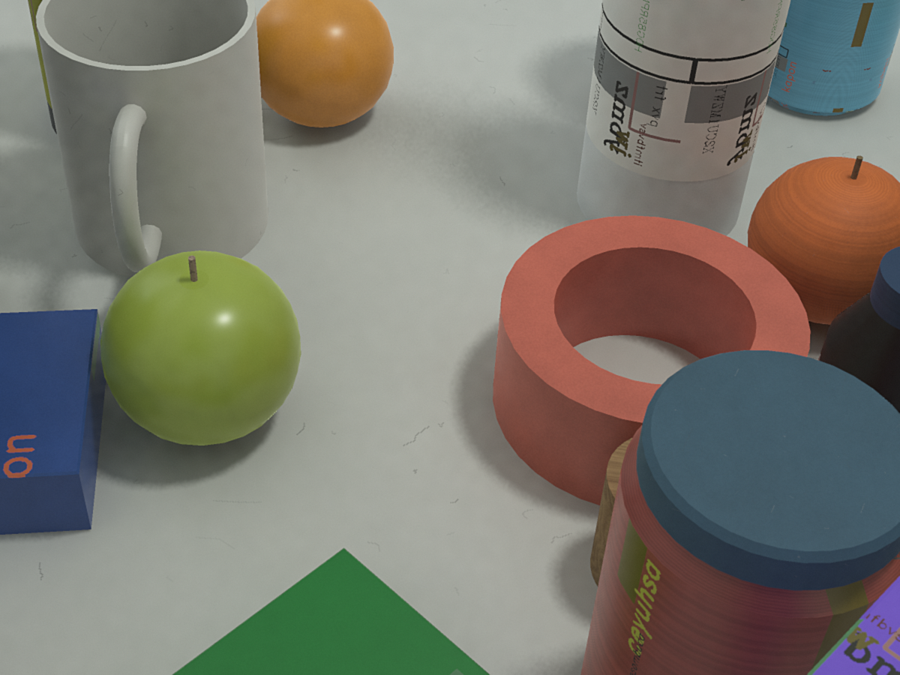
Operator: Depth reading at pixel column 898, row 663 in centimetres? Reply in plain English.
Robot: The photo places pixel column 898, row 663 at a depth of 23.2 cm.
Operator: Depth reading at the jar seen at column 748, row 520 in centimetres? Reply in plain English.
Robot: The photo places the jar seen at column 748, row 520 at a depth of 33.3 cm.
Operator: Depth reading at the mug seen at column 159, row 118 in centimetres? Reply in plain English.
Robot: The photo places the mug seen at column 159, row 118 at a depth of 53.0 cm.
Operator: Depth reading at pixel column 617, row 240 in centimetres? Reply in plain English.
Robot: The photo places pixel column 617, row 240 at a depth of 54.4 cm.
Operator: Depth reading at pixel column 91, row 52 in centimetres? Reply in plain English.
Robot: The photo places pixel column 91, row 52 at a depth of 58.7 cm.
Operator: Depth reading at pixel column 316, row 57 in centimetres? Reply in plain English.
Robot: The photo places pixel column 316, row 57 at a depth of 62.7 cm.
